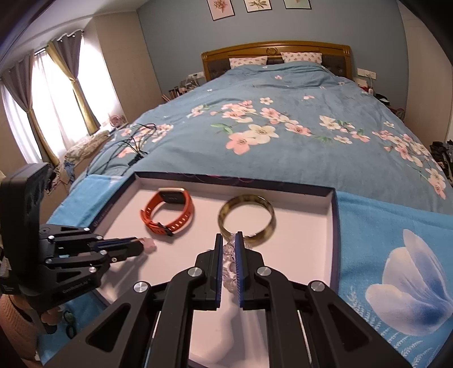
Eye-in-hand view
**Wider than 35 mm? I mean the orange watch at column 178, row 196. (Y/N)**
Y

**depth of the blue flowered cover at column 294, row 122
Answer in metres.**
0.543 m

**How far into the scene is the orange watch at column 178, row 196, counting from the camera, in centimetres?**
21.5 cm

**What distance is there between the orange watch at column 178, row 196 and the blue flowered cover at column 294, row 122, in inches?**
20.3 in

